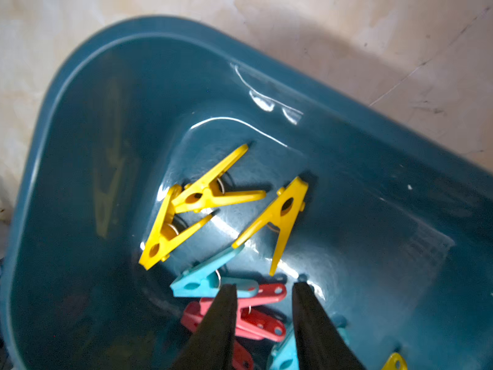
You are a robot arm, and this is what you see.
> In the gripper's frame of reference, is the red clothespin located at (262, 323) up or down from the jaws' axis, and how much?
4.6 centimeters down.
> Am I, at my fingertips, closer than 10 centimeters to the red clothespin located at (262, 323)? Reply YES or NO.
YES.
